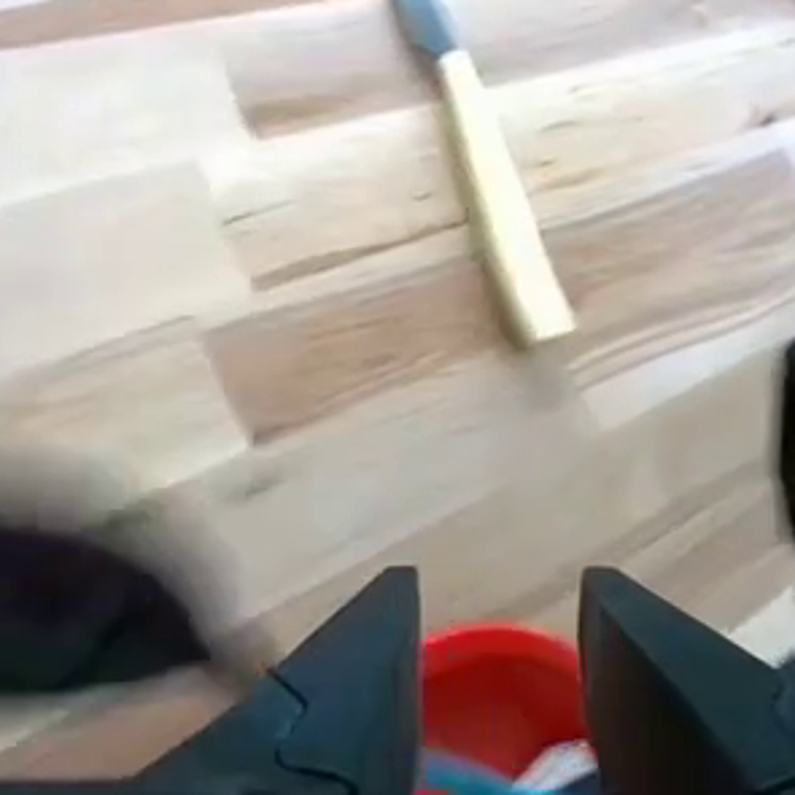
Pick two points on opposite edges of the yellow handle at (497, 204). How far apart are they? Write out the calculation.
Physical span ≈ 10.9 cm
Edge pixels: (442, 59), (549, 338)
Span in the image = √((549 − 442)² + (338 − 59)²) = 299 px
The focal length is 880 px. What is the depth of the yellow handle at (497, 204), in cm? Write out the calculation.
Depth = focal length × physical span / span in the image = 880 × 10.9 / 299 = 32.1 cm
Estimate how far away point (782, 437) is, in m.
0.209
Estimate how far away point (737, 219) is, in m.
0.374
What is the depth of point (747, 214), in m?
0.378
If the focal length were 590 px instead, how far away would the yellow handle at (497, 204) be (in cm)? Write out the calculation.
Depth = focal length × physical span / span in the image = 590 × 10.9 / 299 = 21.5 cm
